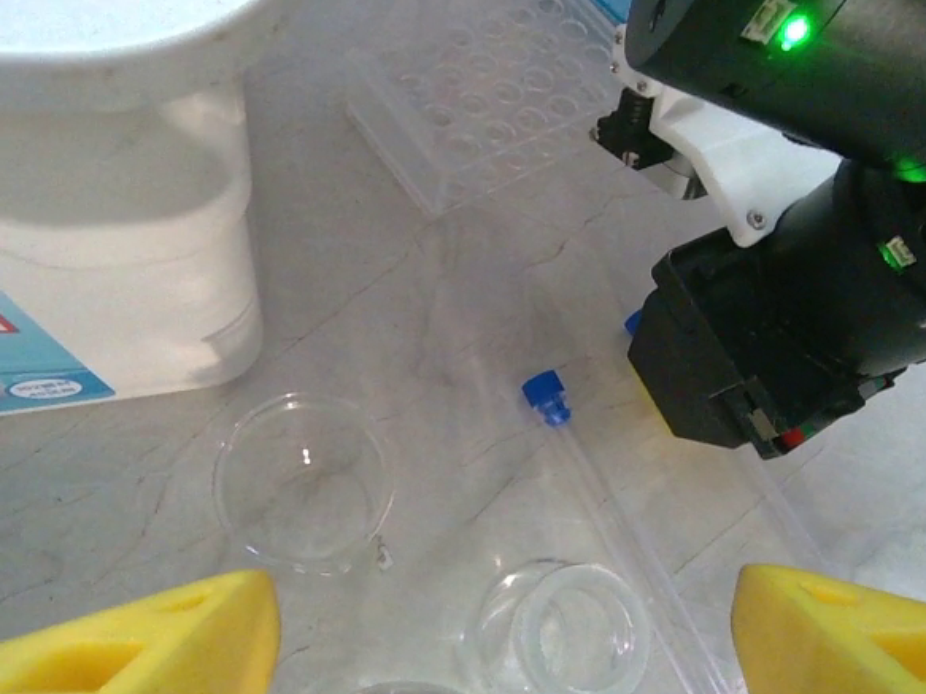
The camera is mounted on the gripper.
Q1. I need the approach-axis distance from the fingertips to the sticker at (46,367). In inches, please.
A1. About 3.6 in.

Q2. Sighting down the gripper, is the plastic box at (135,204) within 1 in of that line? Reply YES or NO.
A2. NO

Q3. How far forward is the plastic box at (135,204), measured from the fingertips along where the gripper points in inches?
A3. Estimated 2.2 in.

